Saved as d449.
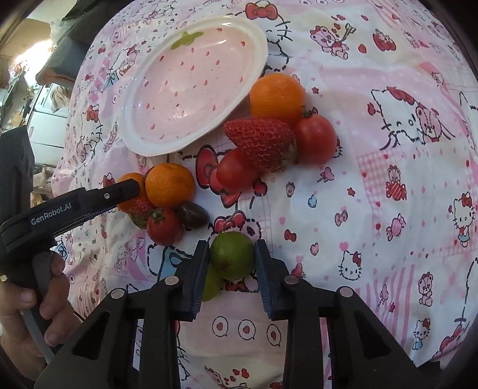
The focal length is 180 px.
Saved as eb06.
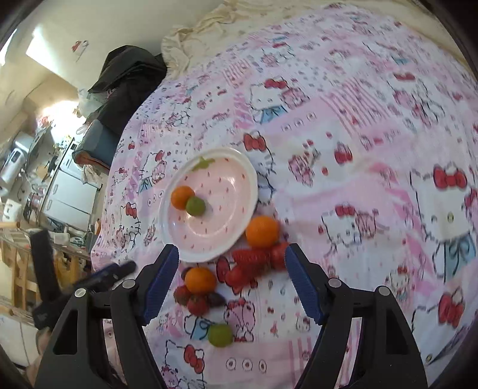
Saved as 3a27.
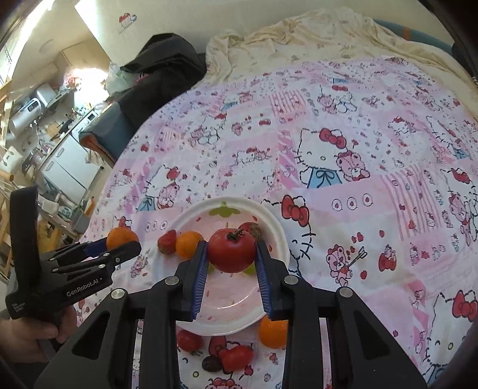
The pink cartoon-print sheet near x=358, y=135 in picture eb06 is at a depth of 191 mm.
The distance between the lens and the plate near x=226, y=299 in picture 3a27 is 215 mm.
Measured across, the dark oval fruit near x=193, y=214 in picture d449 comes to 20 mm.
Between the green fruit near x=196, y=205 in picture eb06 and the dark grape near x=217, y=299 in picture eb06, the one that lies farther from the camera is the green fruit.
